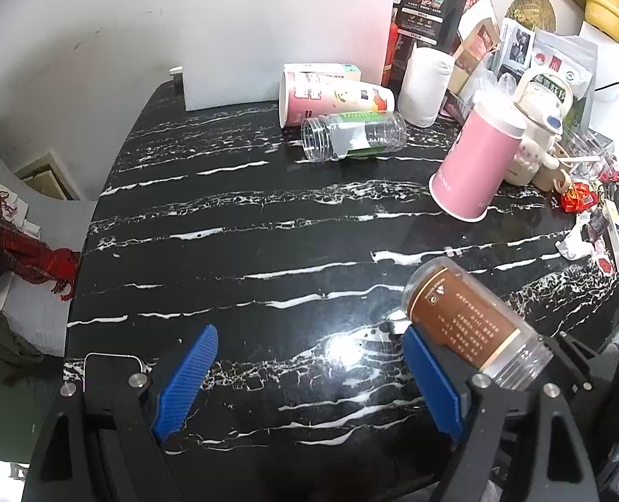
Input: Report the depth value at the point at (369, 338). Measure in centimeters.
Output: Approx. 22.0 cm
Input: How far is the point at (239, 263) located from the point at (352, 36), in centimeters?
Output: Approx. 39.7 cm
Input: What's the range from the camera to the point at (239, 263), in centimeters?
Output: Approx. 25.3 cm
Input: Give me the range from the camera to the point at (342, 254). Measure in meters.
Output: Approx. 0.263 m
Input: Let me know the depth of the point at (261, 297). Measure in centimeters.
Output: Approx. 23.6 cm
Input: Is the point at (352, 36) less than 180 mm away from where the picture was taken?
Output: No
